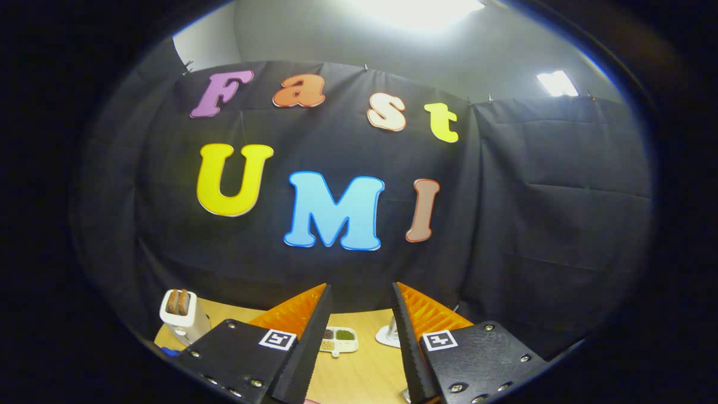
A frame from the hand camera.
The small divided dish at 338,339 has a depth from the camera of 0.532 m.
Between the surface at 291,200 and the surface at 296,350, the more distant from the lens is the surface at 291,200.
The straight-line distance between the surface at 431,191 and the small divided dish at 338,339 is 0.802 m.
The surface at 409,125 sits 0.822 m from the camera.
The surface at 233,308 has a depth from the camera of 0.586 m.
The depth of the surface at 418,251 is 0.833 m.
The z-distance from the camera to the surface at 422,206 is 0.832 m.
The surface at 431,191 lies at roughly 0.845 m from the camera.
